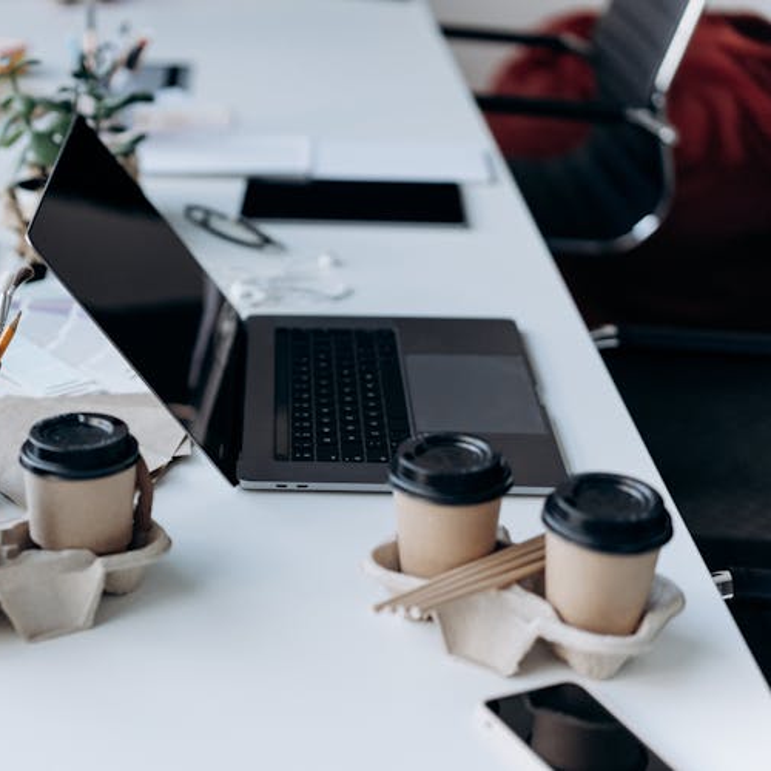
Operator: Length of the straight line joining the tablet on desk at (353, 201) and the white paper at (400, 161)?
A: 0.14 metres
B: 0.04 metres
C: 0.27 metres
D: 0.08 metres
Robot: A
Operator: How long is it, the tablet on desk at (353, 201)?
A: 0.11 metres
B: 0.24 metres
Robot: B
